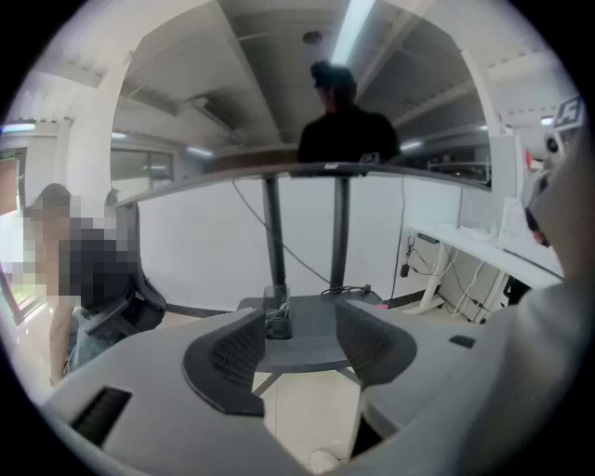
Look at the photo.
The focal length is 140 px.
<question>How far back from the lens is the spot at pixel (221,194)?
A. 0.401 m
B. 1.375 m
C. 0.743 m</question>
<answer>C</answer>
<question>Compute the norm of the vector from the spot at pixel (281,267) to the spot at pixel (421,234).
A. 0.866 m
B. 0.570 m</question>
<answer>A</answer>
<question>Is the spot at pixel (188,247) more remote from the camera than the spot at pixel (281,267)?
A. Yes
B. No</question>
<answer>A</answer>
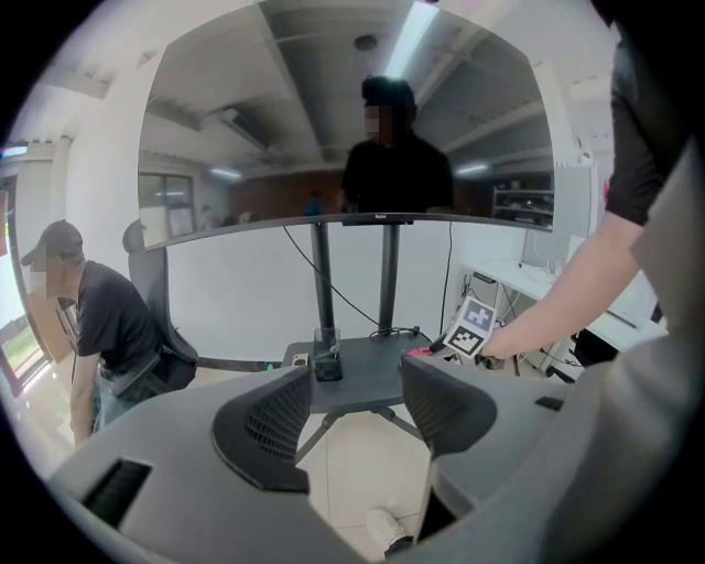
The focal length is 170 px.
<question>How far back from the lens is the spot at pixel (269,181)?
A. 0.257 m
B. 0.128 m
C. 0.515 m
D. 1.033 m</question>
<answer>A</answer>
<question>Compute the norm of the vector from the spot at pixel (260,177) to the spot at pixel (334,234).
A. 0.584 m
B. 1.130 m
C. 0.302 m</question>
<answer>A</answer>
<question>Is the spot at pixel (334,234) more remote from the camera than the spot at pixel (245,173)?
A. Yes
B. No</question>
<answer>A</answer>
